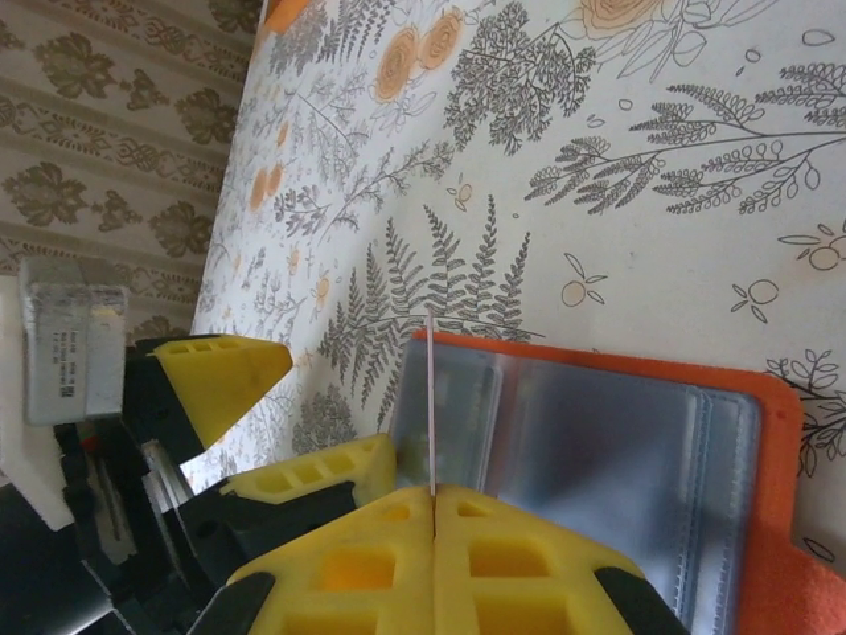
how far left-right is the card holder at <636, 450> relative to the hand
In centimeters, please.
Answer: 4.8 right
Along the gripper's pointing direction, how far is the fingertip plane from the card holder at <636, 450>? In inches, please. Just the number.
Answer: 1.0
